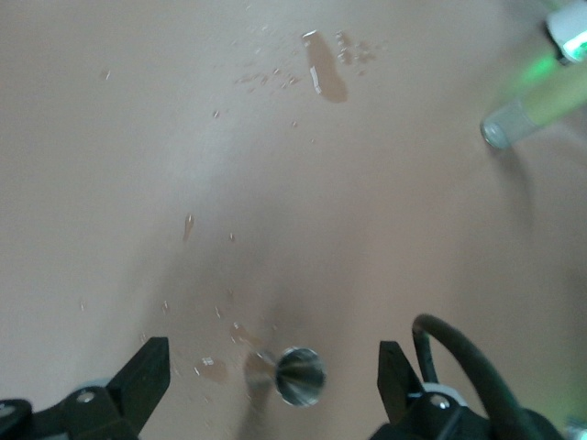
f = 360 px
Operator: Guess how far the jigger @ (293, 374) is from the lens. Answer in inches. Tell me briefly.
Robot: It's 12.3 in away.
Operator: So how far away from us is the surface at (389, 295) in this picture (inches)? Tell me briefly.
Robot: 19.8 in from the camera.
Operator: is the surface at (286, 205) closer than 11 in to the camera
Return a boolean.
Robot: false
Operator: How far from the camera would you say the surface at (336, 256) is (inches)? Tell me briefly.
Robot: The surface at (336, 256) sits about 19.3 in away.
Operator: The surface at (196, 251) and the surface at (552, 174): which one is nearer to the camera? Tell me briefly.
Robot: The surface at (196, 251) is in front.
Operator: Judging by depth only, is the surface at (59, 36) nearer to the viewer than the surface at (377, 51)? Return a boolean.
Robot: true
Operator: Give the 3D distance separating the surface at (59, 36) and the jigger @ (293, 374). Answer in inches. Tell me briefly.
Robot: approx 19.0 in
Operator: What's the straight distance from the surface at (377, 51) over to the surface at (286, 205) (inches)? Tell me briefly.
Robot: About 14.9 in.
